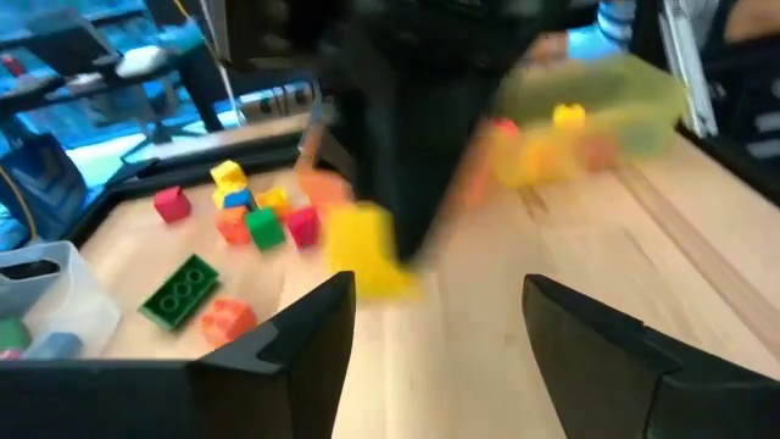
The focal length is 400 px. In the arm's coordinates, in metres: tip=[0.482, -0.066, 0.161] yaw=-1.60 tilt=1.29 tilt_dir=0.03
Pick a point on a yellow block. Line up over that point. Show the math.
Yellow block: at (272, 199)
Where the gripper would land: below the image
Offset right in the image ~ -0.175 m
Offset up in the image ~ 0.295 m
Image right, in the arm's axes = (cos(yaw), sin(yaw)) = (cos(-1.60), sin(-1.60)) = (-0.029, -1.000)
Image up, in the arm's axes = (-sin(yaw), cos(yaw)) = (1.000, -0.029)
Move = offset right * image right + offset up * image up = -0.175 * (-0.029, -1.000) + 0.295 * (1.000, -0.029) = (0.300, 0.166) m
Target = tip + move = (0.482, -0.066) + (0.300, 0.166) = (0.782, 0.100) m
Length of the move = sqrt(0.300**2 + 0.166**2) = 0.343 m
Lined up already (within 0.02 m)? 0.343 >= 0.02, so no
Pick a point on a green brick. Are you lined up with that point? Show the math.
Green brick: at (15, 334)
Where the gripper would land: below the image
Offset right in the image ~ -0.392 m
Offset up in the image ~ 0.152 m
Image right, in the arm's axes = (cos(yaw), sin(yaw)) = (cos(-1.60), sin(-1.60)) = (-0.029, -1.000)
Image up, in the arm's axes = (-sin(yaw), cos(yaw)) = (1.000, -0.029)
Move = offset right * image right + offset up * image up = -0.392 * (-0.029, -1.000) + 0.152 * (1.000, -0.029) = (0.163, 0.388) m
Target = tip + move = (0.482, -0.066) + (0.163, 0.388) = (0.645, 0.322) m
Length of the move = sqrt(0.163**2 + 0.388**2) = 0.421 m
Lined up (within 0.02 m)? 0.421 >= 0.02, so no
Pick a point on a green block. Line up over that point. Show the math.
Green block: at (177, 298)
Where the gripper would land: below the image
Offset right in the image ~ -0.238 m
Offset up in the image ~ 0.168 m
Image right, in the arm's axes = (cos(yaw), sin(yaw)) = (cos(-1.60), sin(-1.60)) = (-0.029, -1.000)
Image up, in the arm's axes = (-sin(yaw), cos(yaw)) = (1.000, -0.029)
Move = offset right * image right + offset up * image up = -0.238 * (-0.029, -1.000) + 0.168 * (1.000, -0.029) = (0.175, 0.233) m
Target = tip + move = (0.482, -0.066) + (0.175, 0.233) = (0.657, 0.167) m
Length of the move = sqrt(0.175**2 + 0.233**2) = 0.291 m
Lined up already (within 0.02 m)? 0.291 >= 0.02, so no
